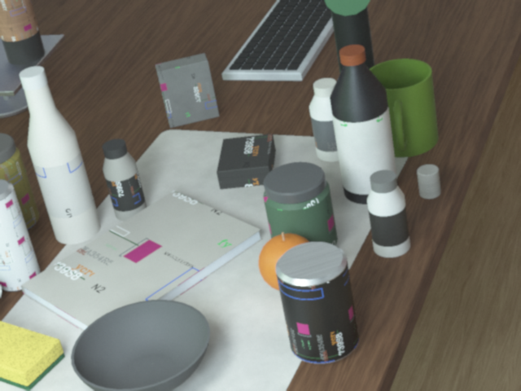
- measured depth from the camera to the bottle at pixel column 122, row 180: 5.0 ft
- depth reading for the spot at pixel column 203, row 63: 5.6 ft
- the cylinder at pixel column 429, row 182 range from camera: 4.8 ft
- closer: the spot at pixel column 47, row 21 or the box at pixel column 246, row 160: the box at pixel column 246, row 160
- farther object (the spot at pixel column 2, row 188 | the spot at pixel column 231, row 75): the spot at pixel column 231, row 75
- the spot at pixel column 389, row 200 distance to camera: 4.5 ft
